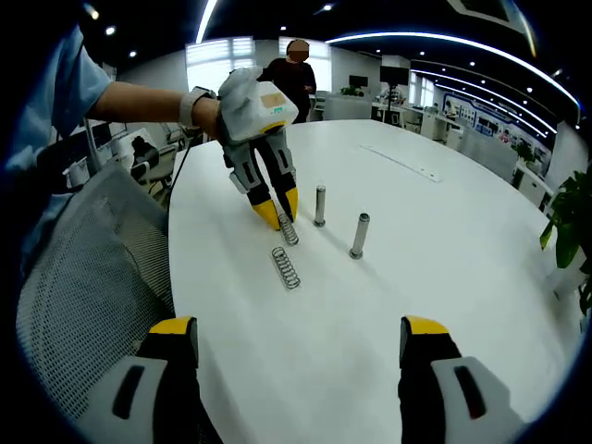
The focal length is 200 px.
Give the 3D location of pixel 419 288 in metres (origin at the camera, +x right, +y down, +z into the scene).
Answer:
(0.140, 0.070, 0.191)

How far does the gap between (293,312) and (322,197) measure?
0.476 feet

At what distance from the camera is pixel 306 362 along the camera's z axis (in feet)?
0.464

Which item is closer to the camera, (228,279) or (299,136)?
(228,279)

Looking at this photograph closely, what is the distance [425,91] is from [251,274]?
751.1cm

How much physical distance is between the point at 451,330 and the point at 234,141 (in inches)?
12.56

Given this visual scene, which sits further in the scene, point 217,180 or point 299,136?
point 299,136

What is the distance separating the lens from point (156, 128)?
2.513 meters

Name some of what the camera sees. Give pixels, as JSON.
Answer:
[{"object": "mesh chair", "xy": [82, 277]}]

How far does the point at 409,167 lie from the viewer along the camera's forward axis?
0.460 metres

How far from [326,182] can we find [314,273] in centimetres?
22.2

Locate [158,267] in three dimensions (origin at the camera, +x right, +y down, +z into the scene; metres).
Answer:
(-0.235, 0.065, 0.259)

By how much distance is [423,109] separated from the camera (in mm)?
4191

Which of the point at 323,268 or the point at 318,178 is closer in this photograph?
the point at 323,268

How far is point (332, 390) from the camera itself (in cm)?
11.9

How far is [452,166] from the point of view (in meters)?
0.510

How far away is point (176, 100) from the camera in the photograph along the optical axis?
0.593 feet

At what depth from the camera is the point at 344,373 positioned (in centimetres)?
13.1
